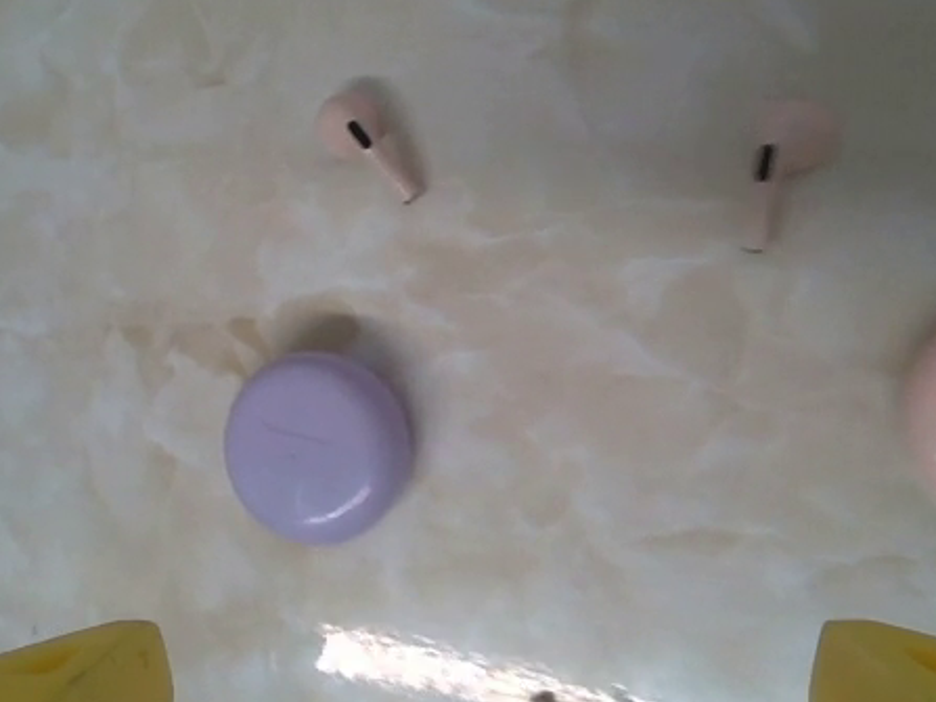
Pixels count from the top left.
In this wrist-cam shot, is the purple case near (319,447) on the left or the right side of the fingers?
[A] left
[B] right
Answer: A
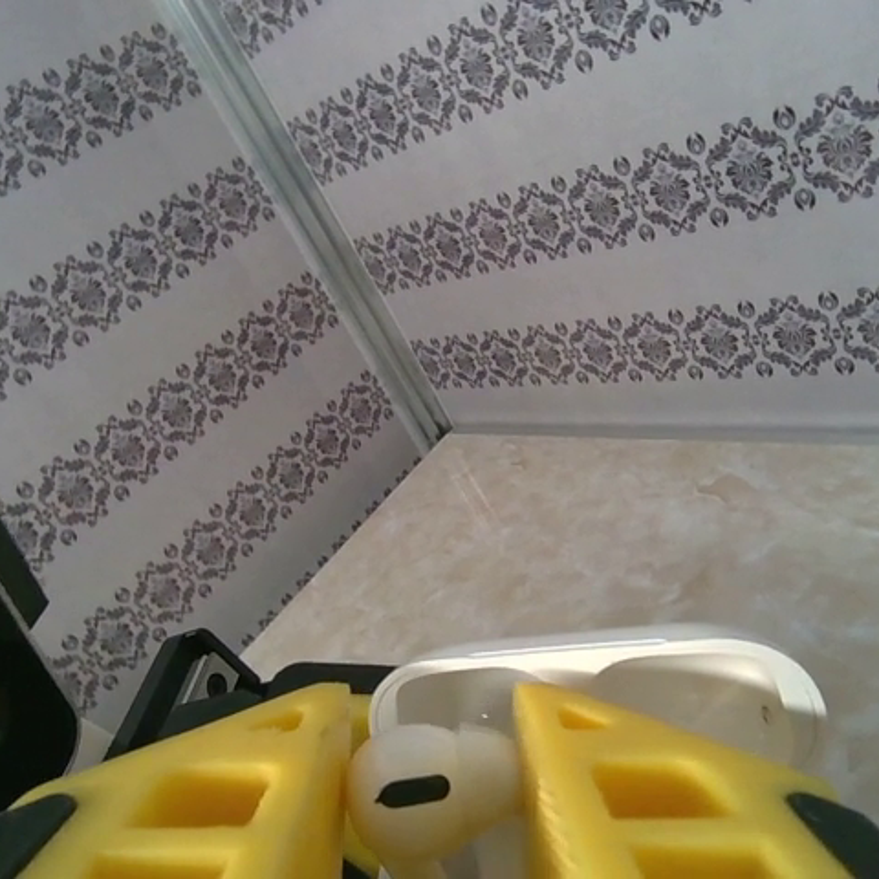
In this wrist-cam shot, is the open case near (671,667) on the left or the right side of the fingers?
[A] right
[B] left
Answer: A
